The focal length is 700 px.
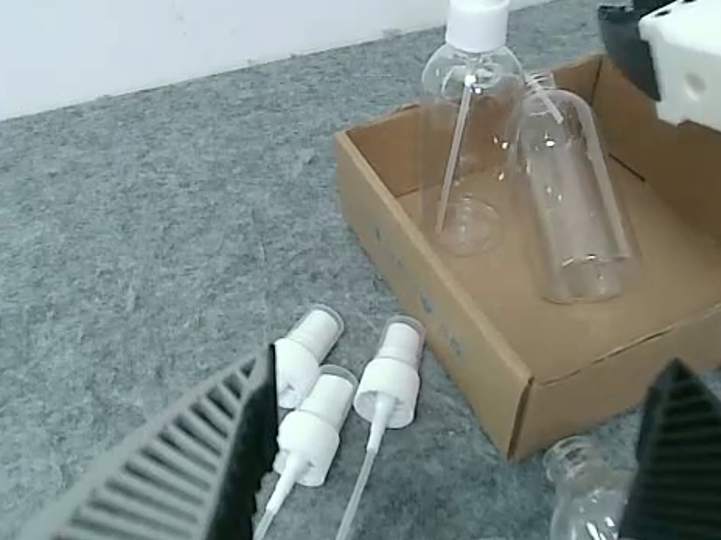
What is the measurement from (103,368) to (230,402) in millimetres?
267

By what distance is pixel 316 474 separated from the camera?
273 mm

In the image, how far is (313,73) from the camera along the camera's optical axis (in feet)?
1.783

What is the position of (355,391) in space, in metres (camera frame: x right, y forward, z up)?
(-0.002, 0.313, -0.054)

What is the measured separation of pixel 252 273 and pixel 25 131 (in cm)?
23.3

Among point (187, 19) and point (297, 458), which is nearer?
point (297, 458)

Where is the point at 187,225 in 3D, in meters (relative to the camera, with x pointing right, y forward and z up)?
(-0.106, 0.427, 0.027)

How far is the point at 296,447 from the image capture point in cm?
26.9

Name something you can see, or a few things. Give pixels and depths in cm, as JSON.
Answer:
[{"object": "cardboard box", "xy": [448, 292], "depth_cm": 27.8}]

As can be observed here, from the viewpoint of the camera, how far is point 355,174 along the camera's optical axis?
0.344 meters

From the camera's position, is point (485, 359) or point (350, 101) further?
point (350, 101)

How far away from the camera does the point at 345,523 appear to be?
26.8 cm

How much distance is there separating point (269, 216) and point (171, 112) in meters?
0.143

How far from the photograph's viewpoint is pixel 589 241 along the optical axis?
0.357 meters

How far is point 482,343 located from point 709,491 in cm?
17.1

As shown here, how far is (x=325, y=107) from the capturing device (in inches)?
20.13

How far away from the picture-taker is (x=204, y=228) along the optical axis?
0.425 meters
